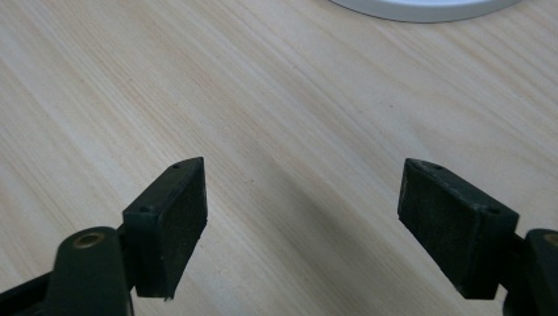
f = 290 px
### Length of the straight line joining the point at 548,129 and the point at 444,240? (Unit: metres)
Roughly 0.117 metres in a straight line.

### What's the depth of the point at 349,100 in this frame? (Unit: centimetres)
The camera is 15.0 centimetres from the point at 349,100.

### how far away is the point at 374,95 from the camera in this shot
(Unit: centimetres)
15.0 centimetres, roughly.

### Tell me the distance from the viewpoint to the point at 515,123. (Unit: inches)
The point at 515,123 sits about 5.6 inches away.

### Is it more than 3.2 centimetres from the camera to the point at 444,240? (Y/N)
Y

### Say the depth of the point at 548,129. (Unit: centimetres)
About 14.2 centimetres.

